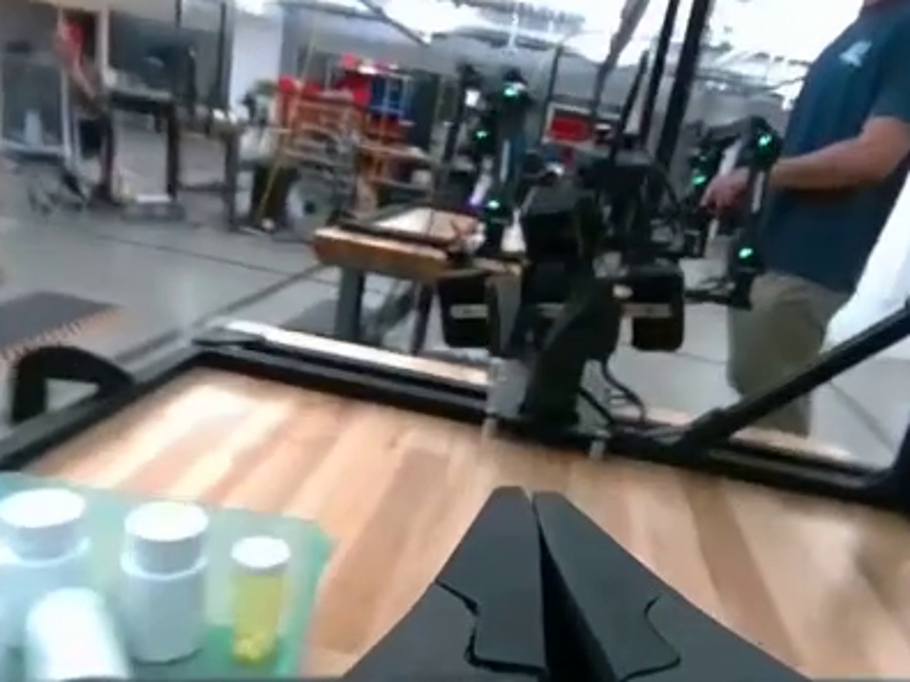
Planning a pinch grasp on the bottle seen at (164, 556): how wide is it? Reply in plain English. I'd put it at 4.1 cm.
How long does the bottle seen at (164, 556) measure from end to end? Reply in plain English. I'd guess 7.9 cm.
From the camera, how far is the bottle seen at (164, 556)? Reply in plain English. 35.2 cm.
